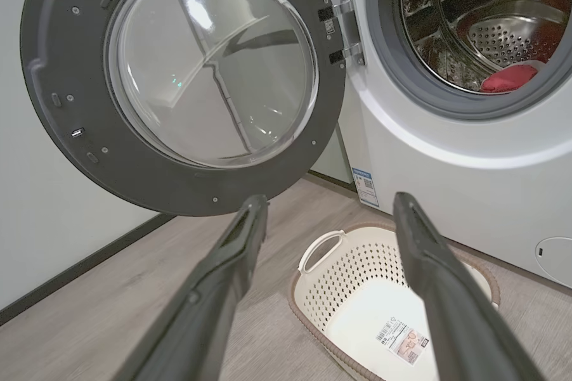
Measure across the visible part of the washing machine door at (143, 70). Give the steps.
True size ≈ 46.7 cm
Edges: (23, 70), (344, 70)
Size in pixels = 344 − 23 = 321 px
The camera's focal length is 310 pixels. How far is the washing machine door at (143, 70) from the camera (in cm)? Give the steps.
Distance = focal length × true size / size in pixels = 310 × 46.7 / 321 = 45.1 cm
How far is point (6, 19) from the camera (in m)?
0.74
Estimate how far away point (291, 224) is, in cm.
92.9
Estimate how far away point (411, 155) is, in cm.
63.6
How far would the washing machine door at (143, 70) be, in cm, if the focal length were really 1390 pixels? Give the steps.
Distance = focal length × true size / size in pixels = 1390 × 46.7 / 321 = 202.2 cm
